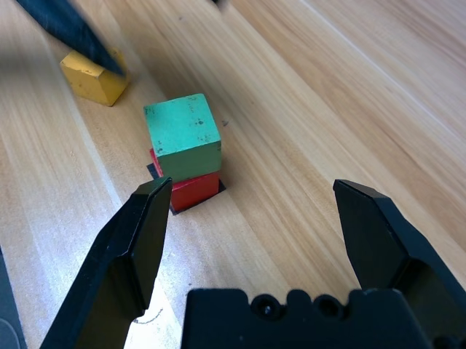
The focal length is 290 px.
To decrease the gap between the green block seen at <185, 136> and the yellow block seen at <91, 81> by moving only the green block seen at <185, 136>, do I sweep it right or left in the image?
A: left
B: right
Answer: A
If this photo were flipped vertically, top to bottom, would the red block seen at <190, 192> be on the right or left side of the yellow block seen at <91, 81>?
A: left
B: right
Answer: B
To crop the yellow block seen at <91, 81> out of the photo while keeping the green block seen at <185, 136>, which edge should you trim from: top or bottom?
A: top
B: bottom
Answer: A
